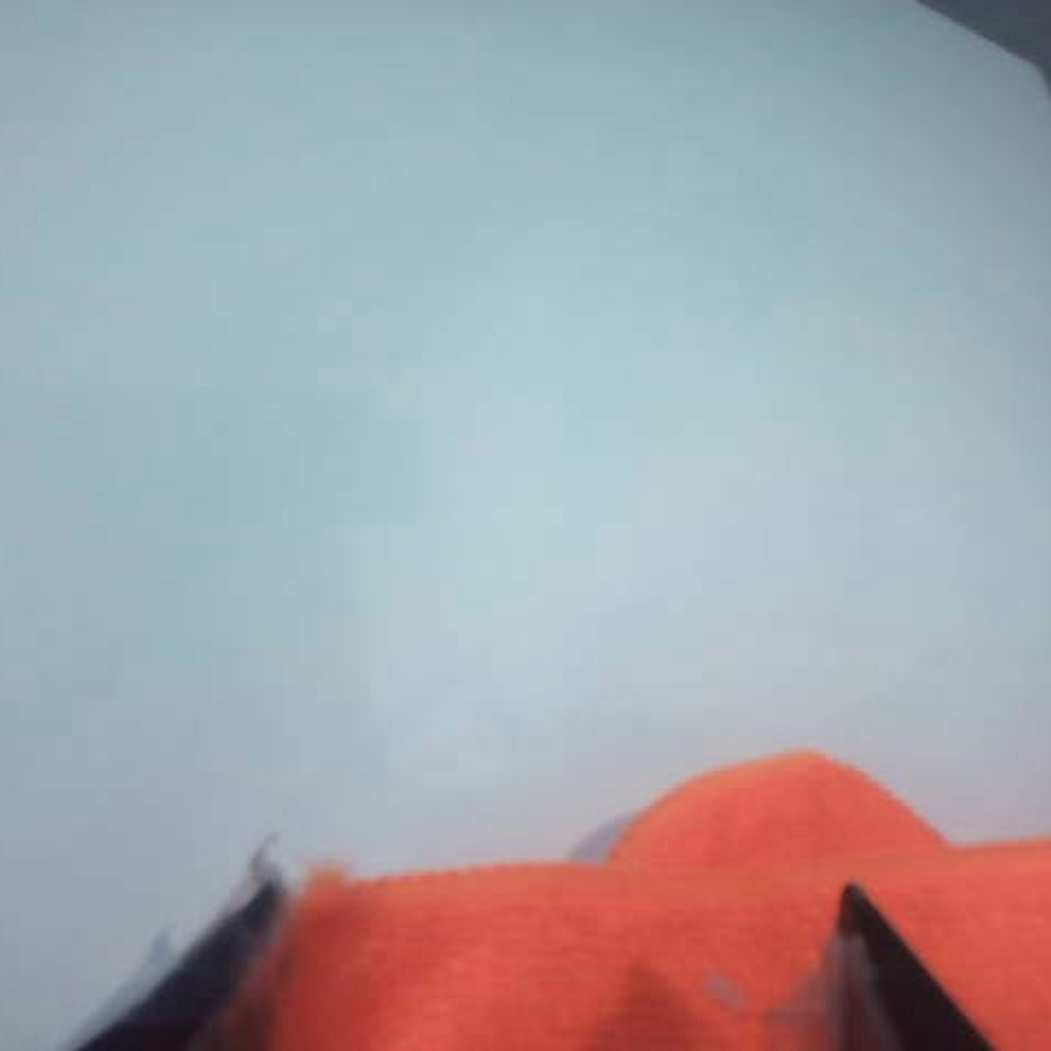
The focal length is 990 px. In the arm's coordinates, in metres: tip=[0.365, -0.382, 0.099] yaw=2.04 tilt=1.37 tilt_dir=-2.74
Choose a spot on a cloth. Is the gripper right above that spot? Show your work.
Cloth: at (590, 940)
Spot straight below the gripper: below the image
Offset right in the image ≈ 0.014 m
Offset up in the image ≈ 0.020 m
Image right, in the arm's axes = (cos(yaw), sin(yaw)) = (cos(2.04), sin(2.04)) = (-0.452, 0.892)
Image up, in the arm's axes = (-sin(yaw), cos(yaw)) = (-0.892, -0.452)
Move = offset right × image right + offset up × image up = 0.014 × (-0.452, 0.892) + 0.020 × (-0.892, -0.452) = (-0.024, 0.003) m
New position = tip + move = (0.365, -0.382) + (-0.024, 0.003) = (0.341, -0.379) m
Length of the move = √((-0.024)² + 0.003²) = 0.024 m
Lined up (within 0.02 m)? 0.024 ≥ 0.02, so no
